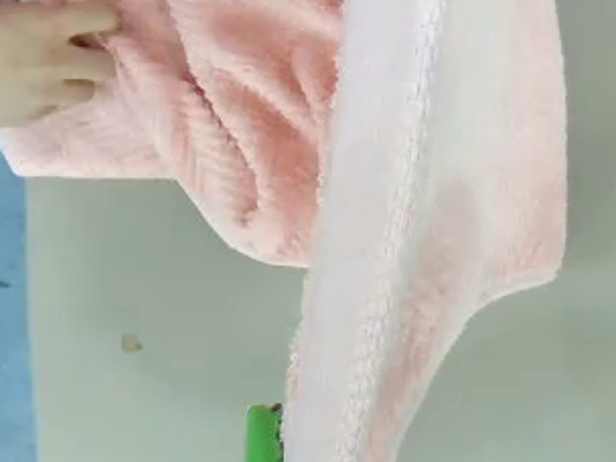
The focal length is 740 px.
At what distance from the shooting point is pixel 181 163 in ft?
1.726

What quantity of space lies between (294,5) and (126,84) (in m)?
0.138

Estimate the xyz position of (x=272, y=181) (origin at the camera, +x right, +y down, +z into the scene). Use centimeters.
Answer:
(-2.4, -3.4, 50.5)

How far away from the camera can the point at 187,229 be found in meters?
0.557

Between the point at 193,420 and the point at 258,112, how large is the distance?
267mm

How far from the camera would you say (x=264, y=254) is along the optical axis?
53.4 centimetres

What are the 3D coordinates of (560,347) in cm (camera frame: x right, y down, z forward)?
(18.4, 8.4, 50.9)

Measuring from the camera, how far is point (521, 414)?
52.8cm

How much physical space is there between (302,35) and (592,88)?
0.199m

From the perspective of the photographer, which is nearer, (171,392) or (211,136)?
(211,136)

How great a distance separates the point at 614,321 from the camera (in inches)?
19.49

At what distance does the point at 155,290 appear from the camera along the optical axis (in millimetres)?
577

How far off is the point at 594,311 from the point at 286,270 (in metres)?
0.228

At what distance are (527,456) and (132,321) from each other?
1.100 ft

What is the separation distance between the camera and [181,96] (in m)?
0.514

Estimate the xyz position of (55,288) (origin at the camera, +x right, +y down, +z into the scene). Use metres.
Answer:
(-0.215, 0.049, 0.601)

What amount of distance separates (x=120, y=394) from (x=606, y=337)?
40.0 centimetres

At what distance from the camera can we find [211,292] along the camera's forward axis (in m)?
0.565

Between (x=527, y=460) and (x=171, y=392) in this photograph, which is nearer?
(x=527, y=460)

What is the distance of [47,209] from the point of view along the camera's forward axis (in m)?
0.585
